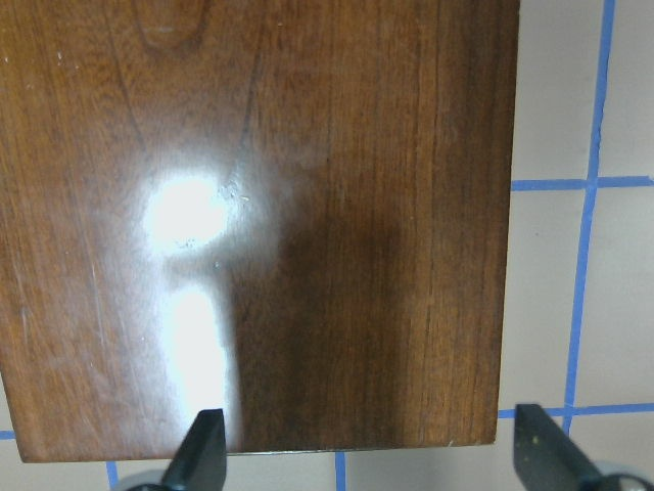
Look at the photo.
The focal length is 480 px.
closer one (the spot at column 378, row 388, the spot at column 607, row 378): the spot at column 378, row 388
camera-to-spot at column 471, row 363 distance: 252 millimetres
depth to the spot at column 166, row 373: 248 millimetres
